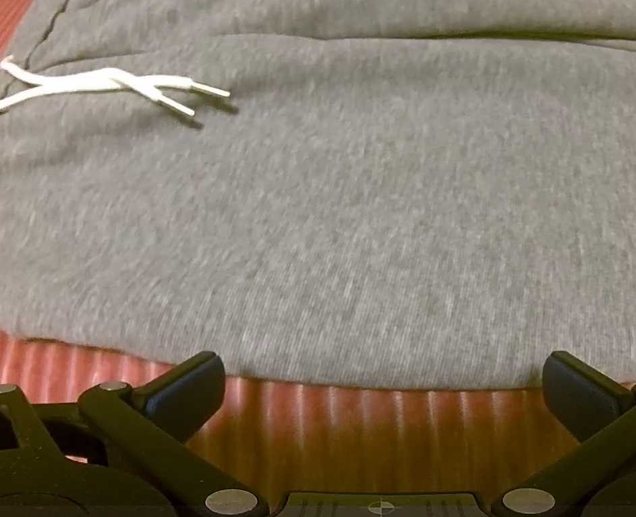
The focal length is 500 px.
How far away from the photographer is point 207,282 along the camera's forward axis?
21.9 cm

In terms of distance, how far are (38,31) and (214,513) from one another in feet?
1.370

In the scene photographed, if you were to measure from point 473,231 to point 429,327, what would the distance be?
0.051 m

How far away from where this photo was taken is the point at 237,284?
217 millimetres

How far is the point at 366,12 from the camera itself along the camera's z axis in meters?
0.303

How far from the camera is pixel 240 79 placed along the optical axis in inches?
10.99

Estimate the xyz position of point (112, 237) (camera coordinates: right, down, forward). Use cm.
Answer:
(-10.1, -1.0, 23.7)

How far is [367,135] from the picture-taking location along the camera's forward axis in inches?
10.05

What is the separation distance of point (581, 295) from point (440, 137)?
0.107 metres

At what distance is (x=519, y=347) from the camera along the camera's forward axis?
19.1 centimetres

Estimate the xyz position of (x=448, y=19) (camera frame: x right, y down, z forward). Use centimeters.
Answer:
(8.0, -15.2, 29.3)

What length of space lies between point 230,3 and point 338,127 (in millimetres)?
142

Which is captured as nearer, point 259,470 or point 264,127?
point 259,470

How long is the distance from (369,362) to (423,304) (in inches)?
1.30

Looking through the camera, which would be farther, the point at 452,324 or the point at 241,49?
the point at 241,49

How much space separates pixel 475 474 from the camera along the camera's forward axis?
171 millimetres

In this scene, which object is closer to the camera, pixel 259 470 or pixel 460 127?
pixel 259 470

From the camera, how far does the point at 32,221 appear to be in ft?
0.812

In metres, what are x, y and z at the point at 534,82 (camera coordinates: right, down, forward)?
(0.124, -0.103, 0.265)

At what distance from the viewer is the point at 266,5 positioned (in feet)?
1.015

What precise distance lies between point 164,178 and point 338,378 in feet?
0.444
